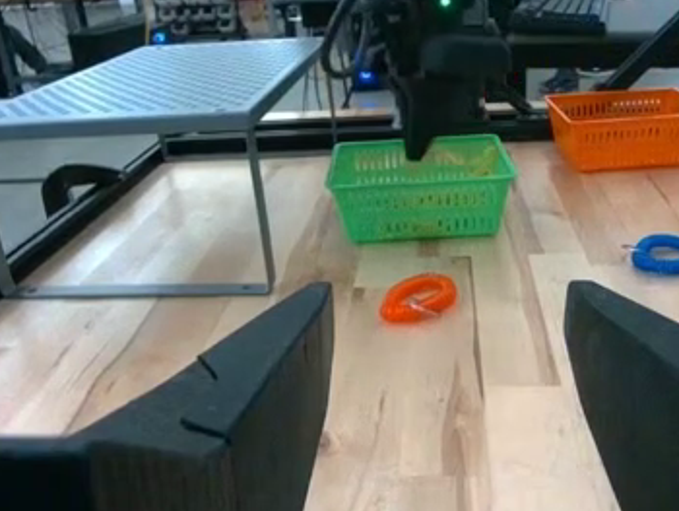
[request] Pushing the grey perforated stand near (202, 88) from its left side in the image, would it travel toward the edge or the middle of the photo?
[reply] the middle
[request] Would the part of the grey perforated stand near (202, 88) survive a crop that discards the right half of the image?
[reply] yes
